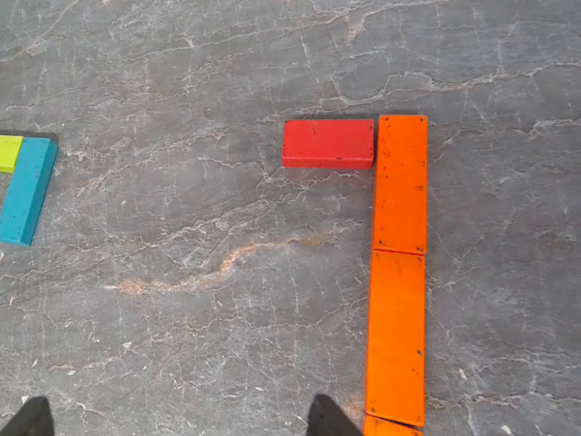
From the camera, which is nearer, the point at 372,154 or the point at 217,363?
the point at 217,363

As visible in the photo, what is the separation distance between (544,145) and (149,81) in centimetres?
29.0

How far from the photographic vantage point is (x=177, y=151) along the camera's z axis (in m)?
0.32

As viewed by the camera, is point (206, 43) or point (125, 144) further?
point (206, 43)

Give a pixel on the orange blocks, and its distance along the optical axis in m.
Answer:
(399, 183), 0.287 m

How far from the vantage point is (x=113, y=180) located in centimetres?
31.1

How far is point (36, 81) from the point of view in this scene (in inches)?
13.54

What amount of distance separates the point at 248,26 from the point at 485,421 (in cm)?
30.7

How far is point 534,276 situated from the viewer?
0.28m

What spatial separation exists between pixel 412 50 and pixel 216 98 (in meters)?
0.15

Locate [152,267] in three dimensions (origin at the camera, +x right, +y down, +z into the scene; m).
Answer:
(-0.106, 0.035, 0.289)

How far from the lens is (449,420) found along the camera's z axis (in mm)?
262

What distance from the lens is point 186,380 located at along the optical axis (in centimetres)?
26.7

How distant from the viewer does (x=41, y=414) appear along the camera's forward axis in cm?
7.9

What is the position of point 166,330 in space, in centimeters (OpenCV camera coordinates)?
(-9.0, 7.5, 27.6)

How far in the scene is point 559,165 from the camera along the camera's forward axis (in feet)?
0.99

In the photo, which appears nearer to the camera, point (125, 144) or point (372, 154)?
point (372, 154)

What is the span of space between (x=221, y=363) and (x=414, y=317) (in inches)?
4.76
